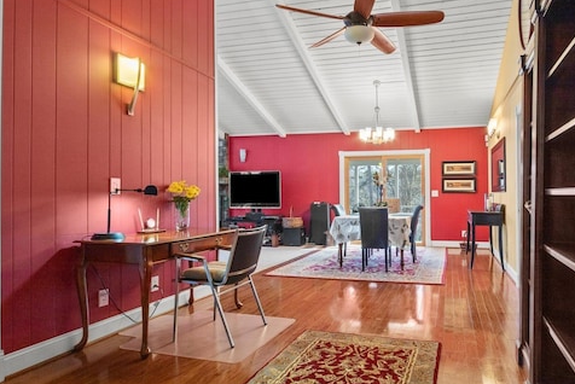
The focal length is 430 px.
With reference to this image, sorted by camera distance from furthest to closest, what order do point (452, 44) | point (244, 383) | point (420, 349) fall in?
point (452, 44), point (420, 349), point (244, 383)

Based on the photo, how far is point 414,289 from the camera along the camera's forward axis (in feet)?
15.2

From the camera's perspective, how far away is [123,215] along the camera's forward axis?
3.46 m

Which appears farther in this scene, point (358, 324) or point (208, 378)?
point (358, 324)

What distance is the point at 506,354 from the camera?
2684 mm

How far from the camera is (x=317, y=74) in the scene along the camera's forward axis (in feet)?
22.9

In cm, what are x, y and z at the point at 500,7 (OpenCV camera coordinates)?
(260, -224, 522)

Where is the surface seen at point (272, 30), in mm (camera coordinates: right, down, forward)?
(-208, -2298, 6235)

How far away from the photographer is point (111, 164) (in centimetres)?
332

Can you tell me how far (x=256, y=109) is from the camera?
856cm

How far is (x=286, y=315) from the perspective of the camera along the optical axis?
3.69m

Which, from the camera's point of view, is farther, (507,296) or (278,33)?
(278,33)

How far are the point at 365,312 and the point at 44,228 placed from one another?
2568mm

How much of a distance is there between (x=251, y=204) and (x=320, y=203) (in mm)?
1690

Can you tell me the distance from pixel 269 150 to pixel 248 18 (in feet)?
13.8

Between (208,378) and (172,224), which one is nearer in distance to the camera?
(208,378)

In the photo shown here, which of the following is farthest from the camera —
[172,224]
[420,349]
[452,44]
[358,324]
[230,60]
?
[230,60]

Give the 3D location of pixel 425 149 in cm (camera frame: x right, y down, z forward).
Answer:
(287, -88, 882)

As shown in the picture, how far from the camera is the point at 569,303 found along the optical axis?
191 cm

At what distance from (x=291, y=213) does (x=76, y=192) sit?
6888 millimetres

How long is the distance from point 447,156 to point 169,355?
7353 mm

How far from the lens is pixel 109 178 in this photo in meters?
3.30

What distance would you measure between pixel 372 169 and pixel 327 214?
1410 millimetres
